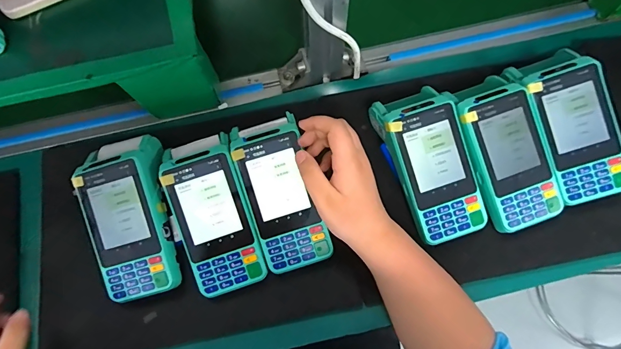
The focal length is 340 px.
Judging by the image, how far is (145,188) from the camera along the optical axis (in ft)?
1.166

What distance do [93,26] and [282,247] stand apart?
339 millimetres

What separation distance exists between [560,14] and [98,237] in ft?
2.155

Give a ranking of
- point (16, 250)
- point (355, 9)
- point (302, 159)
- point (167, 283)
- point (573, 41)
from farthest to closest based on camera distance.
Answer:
point (355, 9) → point (573, 41) → point (16, 250) → point (167, 283) → point (302, 159)

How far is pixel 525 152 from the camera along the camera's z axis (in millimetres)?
367

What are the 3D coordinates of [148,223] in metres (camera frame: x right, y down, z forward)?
(-0.167, 0.050, 0.353)

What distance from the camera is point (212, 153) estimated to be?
14.14 inches

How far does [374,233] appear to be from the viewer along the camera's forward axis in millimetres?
316

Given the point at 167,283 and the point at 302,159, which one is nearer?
the point at 302,159

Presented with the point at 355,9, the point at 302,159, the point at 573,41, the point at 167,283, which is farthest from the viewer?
the point at 355,9

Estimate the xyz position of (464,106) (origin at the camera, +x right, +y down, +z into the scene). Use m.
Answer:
(0.164, -0.072, 0.365)

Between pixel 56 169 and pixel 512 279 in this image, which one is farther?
pixel 56 169

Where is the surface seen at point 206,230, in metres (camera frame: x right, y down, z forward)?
(-0.109, 0.059, 0.359)

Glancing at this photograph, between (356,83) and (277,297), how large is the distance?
27.5 centimetres

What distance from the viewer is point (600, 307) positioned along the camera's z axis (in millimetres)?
1113

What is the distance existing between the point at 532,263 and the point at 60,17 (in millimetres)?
591

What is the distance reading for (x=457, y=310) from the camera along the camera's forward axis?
12.54 inches

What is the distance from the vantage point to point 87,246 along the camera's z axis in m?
0.359

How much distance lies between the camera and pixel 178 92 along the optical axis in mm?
403

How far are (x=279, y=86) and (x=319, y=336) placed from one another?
310mm

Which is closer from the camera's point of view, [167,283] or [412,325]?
[412,325]

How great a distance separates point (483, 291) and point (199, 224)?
0.318 meters

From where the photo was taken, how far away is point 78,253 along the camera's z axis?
0.362m
